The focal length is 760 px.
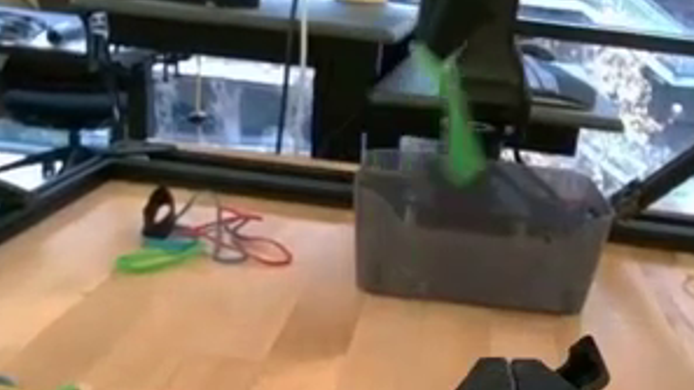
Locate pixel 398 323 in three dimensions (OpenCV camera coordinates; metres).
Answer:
(0.037, 0.091, 0.527)

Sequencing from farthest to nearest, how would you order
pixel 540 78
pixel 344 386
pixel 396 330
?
pixel 540 78
pixel 396 330
pixel 344 386

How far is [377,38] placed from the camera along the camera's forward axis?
1036mm

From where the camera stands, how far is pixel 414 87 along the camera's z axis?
1.078 metres

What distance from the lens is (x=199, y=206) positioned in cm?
73.2

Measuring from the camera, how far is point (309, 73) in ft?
3.510

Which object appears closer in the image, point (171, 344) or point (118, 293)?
point (171, 344)

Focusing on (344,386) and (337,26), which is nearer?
(344,386)

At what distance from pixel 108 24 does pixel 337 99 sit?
0.332m

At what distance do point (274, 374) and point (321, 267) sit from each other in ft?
0.573

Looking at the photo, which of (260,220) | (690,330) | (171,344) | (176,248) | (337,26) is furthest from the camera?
(337,26)

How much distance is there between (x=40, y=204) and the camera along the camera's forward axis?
0.668 m

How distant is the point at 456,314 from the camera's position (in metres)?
0.546

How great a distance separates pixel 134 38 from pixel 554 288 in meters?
0.767

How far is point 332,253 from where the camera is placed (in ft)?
2.121

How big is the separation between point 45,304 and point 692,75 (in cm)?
305.0

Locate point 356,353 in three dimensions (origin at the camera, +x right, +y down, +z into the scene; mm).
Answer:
(7, 103, 482)

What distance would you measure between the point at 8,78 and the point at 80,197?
2.147m

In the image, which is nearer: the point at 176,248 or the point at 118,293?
the point at 118,293

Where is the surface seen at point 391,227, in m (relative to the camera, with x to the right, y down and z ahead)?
(0.033, 0.025, 0.550)

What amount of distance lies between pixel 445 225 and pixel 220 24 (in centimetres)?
63.6

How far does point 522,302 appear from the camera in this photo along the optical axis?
21.86 inches

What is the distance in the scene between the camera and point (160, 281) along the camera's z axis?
0.563 m
